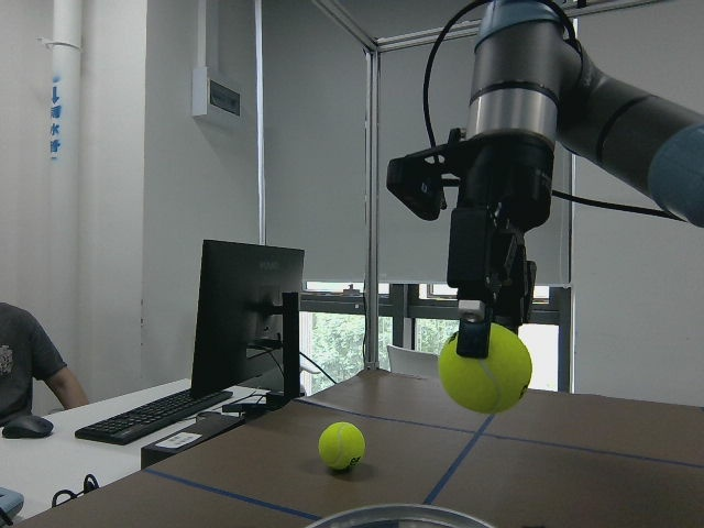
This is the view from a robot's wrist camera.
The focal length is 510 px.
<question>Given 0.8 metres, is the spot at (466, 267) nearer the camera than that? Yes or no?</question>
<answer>Yes</answer>
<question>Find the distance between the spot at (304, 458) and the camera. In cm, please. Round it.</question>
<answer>Roughly 79 centimetres</answer>
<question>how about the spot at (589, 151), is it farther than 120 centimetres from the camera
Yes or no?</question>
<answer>No</answer>
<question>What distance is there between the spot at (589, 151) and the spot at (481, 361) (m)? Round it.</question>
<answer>Roughly 0.23 metres</answer>
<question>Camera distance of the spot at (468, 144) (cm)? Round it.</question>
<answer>Roughly 42 centimetres</answer>
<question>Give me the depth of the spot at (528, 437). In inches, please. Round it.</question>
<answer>Roughly 35 inches</answer>
